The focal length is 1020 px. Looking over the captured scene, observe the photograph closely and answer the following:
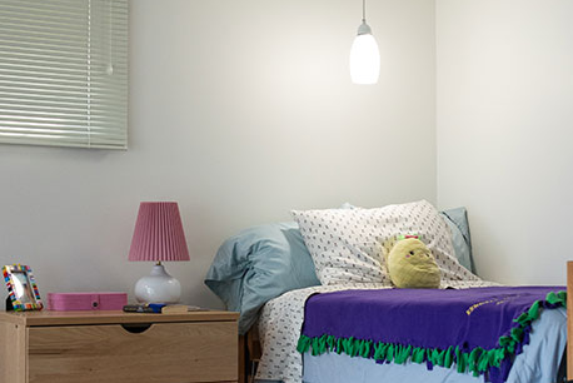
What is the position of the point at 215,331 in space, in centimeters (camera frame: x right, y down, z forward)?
(-22, 44, 320)

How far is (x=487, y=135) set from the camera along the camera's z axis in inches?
156

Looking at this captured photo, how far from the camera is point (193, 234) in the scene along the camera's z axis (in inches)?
151

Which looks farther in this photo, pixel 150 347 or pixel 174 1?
pixel 174 1

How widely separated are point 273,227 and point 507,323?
1509mm

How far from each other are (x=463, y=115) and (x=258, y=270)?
113cm

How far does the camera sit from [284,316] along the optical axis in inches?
135

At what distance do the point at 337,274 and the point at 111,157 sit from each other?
912 mm

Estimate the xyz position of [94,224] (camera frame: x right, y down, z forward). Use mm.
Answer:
(-674, 119, 3676)

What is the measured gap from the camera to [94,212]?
12.1ft

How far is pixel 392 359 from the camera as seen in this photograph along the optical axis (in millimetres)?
2825

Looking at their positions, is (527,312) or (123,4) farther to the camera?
(123,4)

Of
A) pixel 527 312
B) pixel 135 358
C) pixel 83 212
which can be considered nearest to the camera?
pixel 527 312

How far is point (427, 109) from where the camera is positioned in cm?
429

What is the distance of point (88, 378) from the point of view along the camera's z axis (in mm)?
3018

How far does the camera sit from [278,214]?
156 inches

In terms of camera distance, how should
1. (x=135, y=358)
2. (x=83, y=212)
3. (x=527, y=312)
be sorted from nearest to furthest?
1. (x=527, y=312)
2. (x=135, y=358)
3. (x=83, y=212)

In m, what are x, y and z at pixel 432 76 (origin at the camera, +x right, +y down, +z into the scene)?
(0.61, -0.48, 4.31)

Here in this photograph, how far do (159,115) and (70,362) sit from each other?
1136 mm

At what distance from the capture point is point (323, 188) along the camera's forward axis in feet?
13.3

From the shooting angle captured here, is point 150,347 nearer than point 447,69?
Yes

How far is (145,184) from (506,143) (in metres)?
1.35

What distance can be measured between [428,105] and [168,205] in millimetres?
1335
